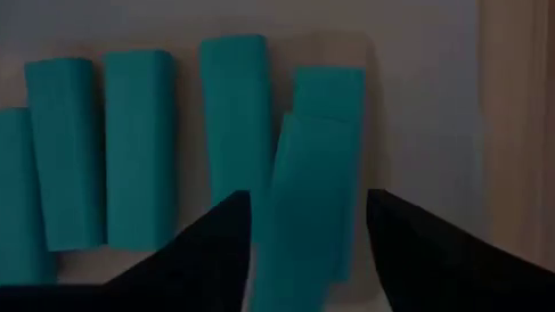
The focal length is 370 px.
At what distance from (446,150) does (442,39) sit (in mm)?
41

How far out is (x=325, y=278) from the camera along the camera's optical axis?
12.3 cm

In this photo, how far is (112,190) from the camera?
0.138 meters

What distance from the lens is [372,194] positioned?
0.344 feet

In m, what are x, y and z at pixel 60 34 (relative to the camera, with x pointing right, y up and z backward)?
(-0.093, 0.052, -0.154)

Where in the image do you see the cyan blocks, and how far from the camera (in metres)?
[138, 149], 0.136 metres

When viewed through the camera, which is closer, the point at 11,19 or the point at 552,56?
the point at 552,56

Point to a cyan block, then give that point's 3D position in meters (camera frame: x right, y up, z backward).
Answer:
(302,216), at (0.008, -0.020, -0.123)

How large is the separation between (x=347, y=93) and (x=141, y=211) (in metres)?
0.085

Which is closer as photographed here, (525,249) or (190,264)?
(190,264)

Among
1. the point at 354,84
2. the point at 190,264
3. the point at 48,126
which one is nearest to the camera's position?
the point at 190,264

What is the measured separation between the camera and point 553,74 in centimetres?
12.9

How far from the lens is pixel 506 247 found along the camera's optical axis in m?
0.137

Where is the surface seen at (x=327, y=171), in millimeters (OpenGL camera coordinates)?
(16, -5, -122)

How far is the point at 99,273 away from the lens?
0.157m

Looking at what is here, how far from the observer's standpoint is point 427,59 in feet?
0.442

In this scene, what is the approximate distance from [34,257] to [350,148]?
0.130 meters

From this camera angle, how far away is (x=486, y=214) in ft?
0.448

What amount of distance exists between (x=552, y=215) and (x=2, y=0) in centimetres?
23.7
